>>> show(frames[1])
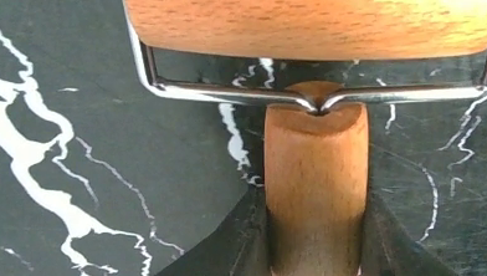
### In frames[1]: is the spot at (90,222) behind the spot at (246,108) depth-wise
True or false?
true

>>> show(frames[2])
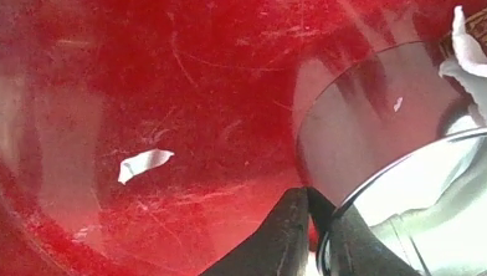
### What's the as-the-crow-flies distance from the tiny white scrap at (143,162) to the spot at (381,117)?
approximately 6.2 centimetres

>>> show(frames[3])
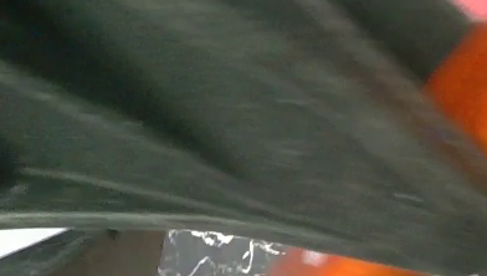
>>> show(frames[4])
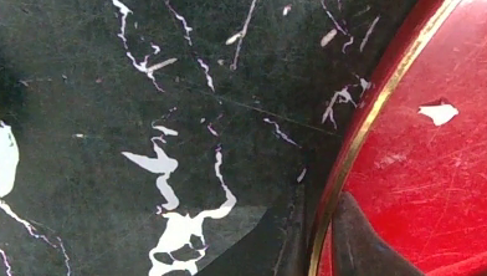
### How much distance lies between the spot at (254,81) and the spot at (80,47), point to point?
approximately 3.9 centimetres

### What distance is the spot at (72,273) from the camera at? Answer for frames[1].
approximately 17.4 centimetres

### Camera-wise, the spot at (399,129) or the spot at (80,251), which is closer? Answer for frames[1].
the spot at (399,129)

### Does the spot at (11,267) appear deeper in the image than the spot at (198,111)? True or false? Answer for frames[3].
true

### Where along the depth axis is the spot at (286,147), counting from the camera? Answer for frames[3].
approximately 6.2 centimetres

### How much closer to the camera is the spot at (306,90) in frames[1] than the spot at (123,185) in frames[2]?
3.7 centimetres

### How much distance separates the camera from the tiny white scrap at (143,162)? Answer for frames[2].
approximately 14.4 centimetres

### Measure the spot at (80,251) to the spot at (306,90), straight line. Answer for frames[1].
approximately 9.2 centimetres

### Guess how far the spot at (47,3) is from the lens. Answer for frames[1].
approximately 11.5 centimetres

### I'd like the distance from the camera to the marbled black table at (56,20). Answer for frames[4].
approximately 12.1 centimetres

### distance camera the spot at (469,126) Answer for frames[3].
approximately 6.3 centimetres

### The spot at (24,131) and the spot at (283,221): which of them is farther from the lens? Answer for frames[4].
the spot at (24,131)

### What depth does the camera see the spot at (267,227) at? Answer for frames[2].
approximately 11.2 centimetres

